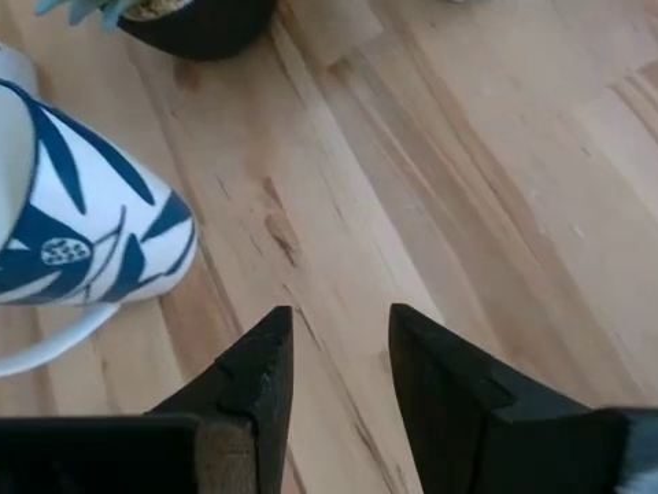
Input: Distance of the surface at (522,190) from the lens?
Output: 0.193 m
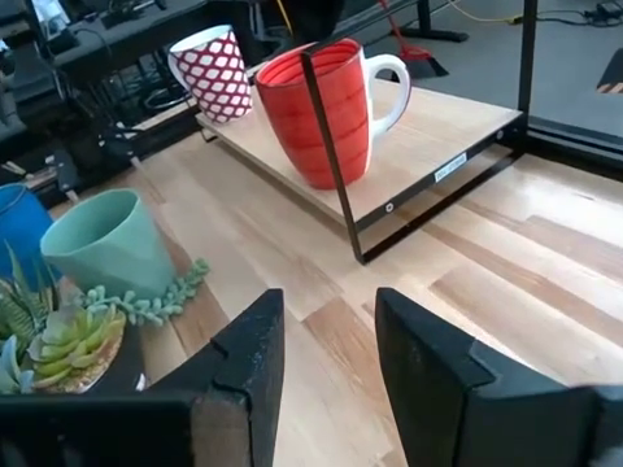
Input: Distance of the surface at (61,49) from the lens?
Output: 0.857 m
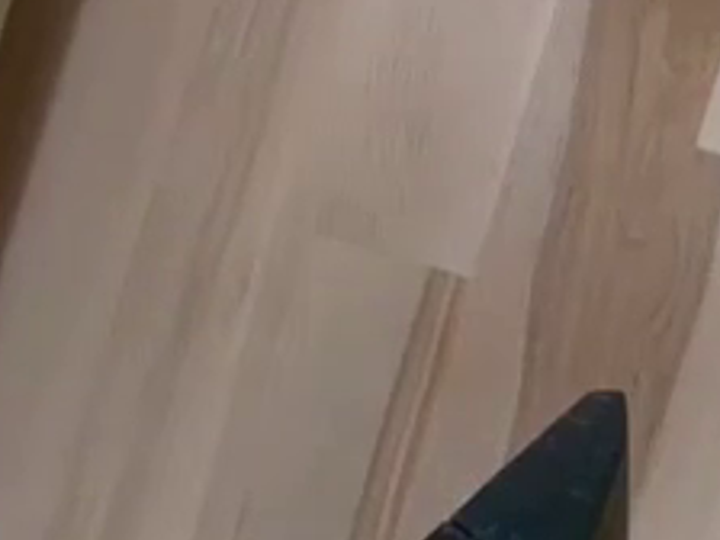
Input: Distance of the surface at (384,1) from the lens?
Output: 0.274 m
